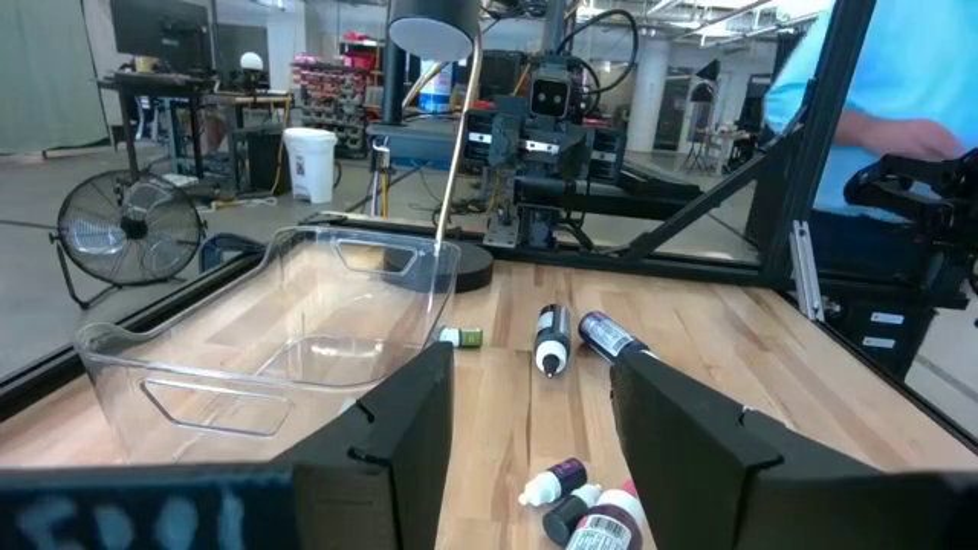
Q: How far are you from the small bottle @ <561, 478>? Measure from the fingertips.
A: 230 millimetres
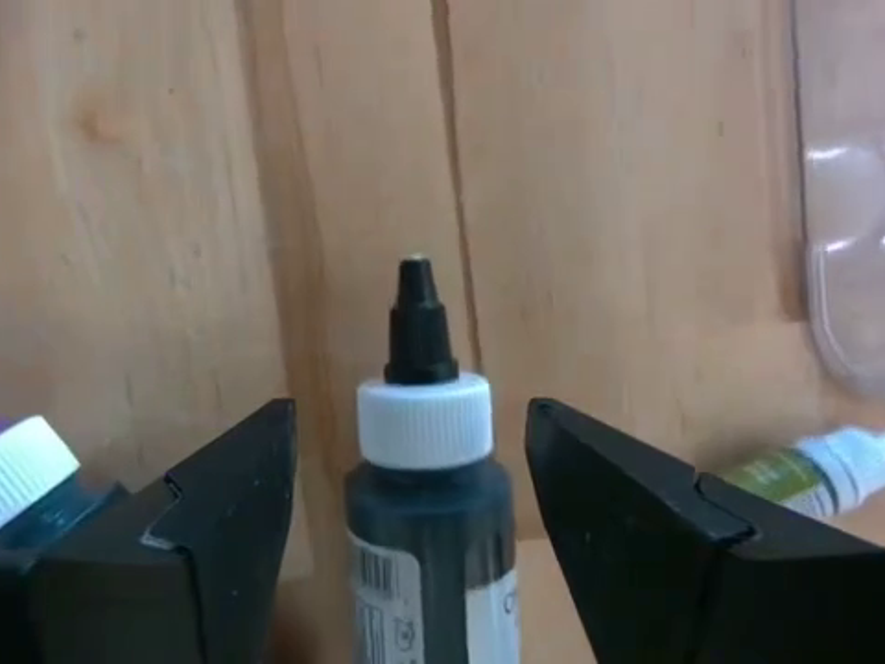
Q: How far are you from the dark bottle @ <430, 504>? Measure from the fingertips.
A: 14 millimetres
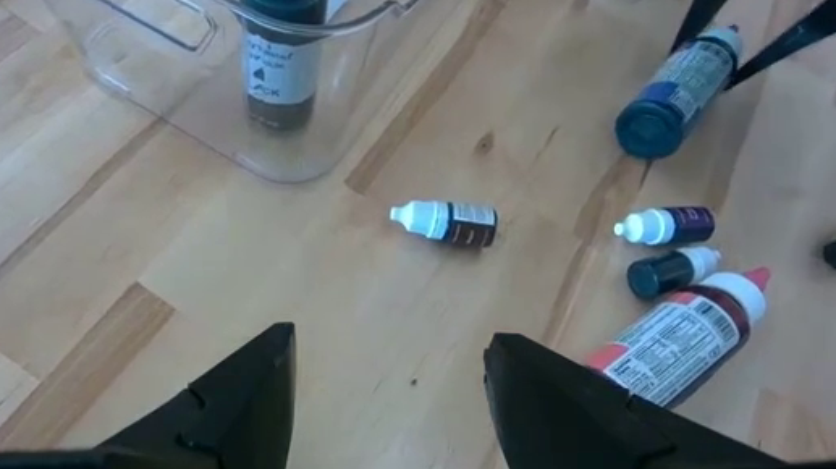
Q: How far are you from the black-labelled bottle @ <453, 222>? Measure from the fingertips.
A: 140 millimetres
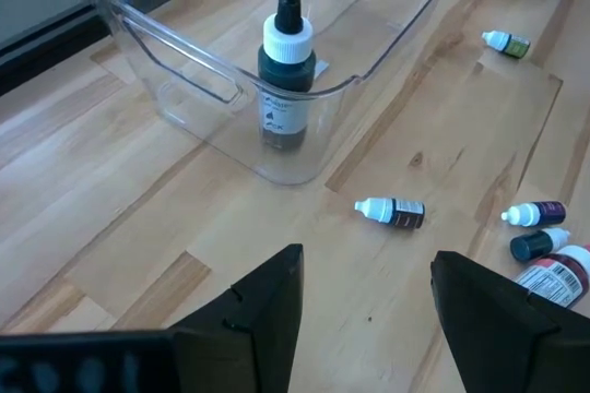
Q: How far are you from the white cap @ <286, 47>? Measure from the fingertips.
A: 138 millimetres
